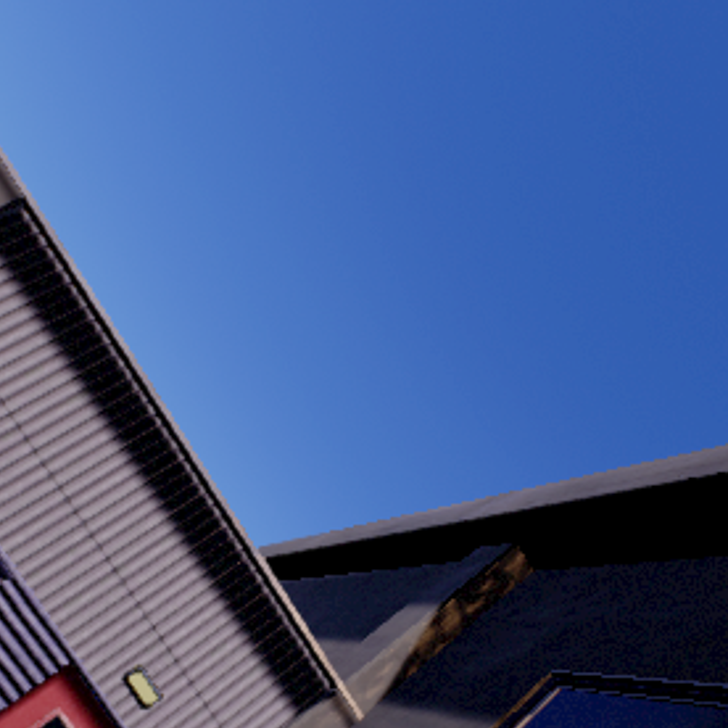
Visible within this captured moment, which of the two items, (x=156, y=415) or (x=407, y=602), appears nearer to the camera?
(x=156, y=415)

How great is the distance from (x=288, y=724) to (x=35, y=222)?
683 centimetres

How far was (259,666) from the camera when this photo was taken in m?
10.1

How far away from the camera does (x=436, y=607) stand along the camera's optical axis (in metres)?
11.3

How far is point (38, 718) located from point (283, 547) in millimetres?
11261

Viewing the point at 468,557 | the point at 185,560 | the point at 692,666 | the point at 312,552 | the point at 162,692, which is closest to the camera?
the point at 692,666

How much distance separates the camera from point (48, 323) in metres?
10.1

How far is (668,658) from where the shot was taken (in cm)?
787

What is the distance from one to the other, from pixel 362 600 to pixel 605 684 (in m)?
6.87

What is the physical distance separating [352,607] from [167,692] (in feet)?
17.5

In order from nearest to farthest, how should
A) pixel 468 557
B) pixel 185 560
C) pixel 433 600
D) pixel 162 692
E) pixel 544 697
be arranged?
pixel 544 697 < pixel 162 692 < pixel 185 560 < pixel 433 600 < pixel 468 557

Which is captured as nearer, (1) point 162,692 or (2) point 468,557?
(1) point 162,692

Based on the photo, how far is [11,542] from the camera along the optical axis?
916cm

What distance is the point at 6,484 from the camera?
9.33 meters

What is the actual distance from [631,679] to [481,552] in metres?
4.82

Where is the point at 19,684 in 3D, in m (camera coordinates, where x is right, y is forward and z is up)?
(-3.89, 8.73, -3.61)

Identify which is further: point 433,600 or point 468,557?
point 468,557

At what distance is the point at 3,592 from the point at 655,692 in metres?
6.94

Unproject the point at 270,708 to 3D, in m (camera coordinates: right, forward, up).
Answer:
(-1.18, 9.97, -4.38)

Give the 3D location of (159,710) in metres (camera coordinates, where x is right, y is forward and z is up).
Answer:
(-2.45, 9.34, -4.17)

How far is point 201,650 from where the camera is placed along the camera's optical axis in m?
9.79

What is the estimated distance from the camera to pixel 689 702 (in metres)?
7.16

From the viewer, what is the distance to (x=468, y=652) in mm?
10494
